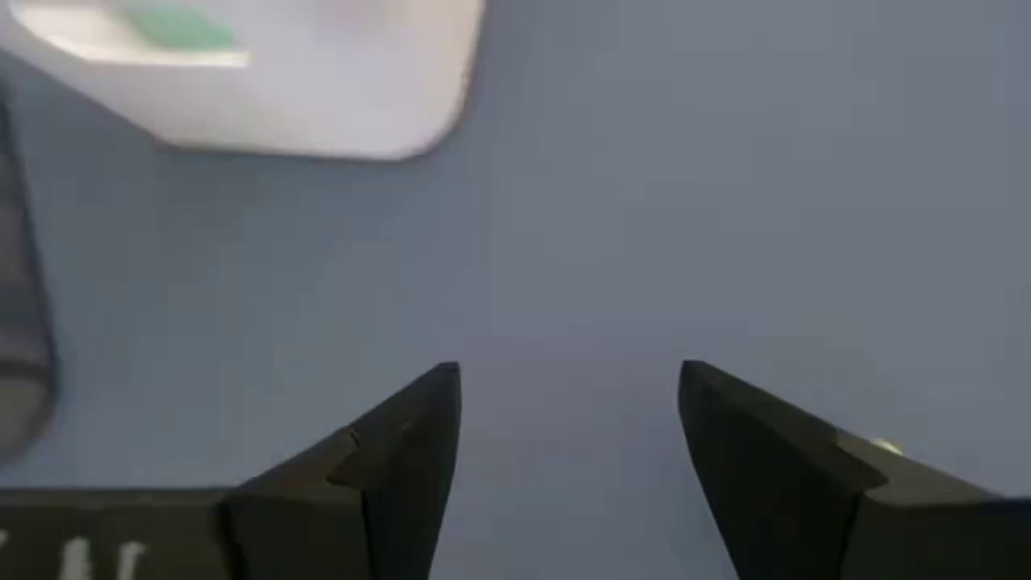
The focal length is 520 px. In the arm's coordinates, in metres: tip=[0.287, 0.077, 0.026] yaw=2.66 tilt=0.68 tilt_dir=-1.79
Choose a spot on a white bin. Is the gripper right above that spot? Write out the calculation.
White bin: at (290, 81)
Spot straight below the gripper: (582, 397)
Offset right in the picture ~ -0.064 m
Offset up in the picture ~ 0.074 m
Picture right, in the arm's axes = (cos(yaw), sin(yaw)) = (cos(2.66), sin(2.66)) = (-0.886, 0.463)
Picture up, in the arm's axes = (-sin(yaw), cos(yaw)) = (-0.463, -0.886)
Move = offset right * picture right + offset up * picture up = -0.064 * (-0.886, 0.463) + 0.074 * (-0.463, -0.886) = (0.022, -0.095) m
Goal = tip + move = (0.287, 0.077) + (0.022, -0.095) = (0.309, -0.018) m
Distance to move = sqrt(0.022**2 + (-0.095)**2) = 0.098 m
Lined up (within 0.02 m)? 0.098 >= 0.02, so no
